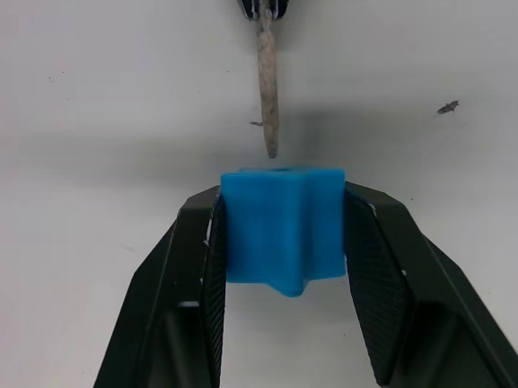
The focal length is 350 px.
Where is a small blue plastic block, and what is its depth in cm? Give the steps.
Position in the image: (285, 233)
Edges: (282, 169), (283, 294)
Span in pixels = sqrt((283 - 282)^2 + (294 - 169)^2) = 125 px
Actual span: about 2.9 cm
Depth = focal length * actual span / span in pixels = 350 * 2.9 / 125 = 8.1 cm
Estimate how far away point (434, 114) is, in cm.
10.6
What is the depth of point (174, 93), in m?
0.108
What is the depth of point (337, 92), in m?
0.106
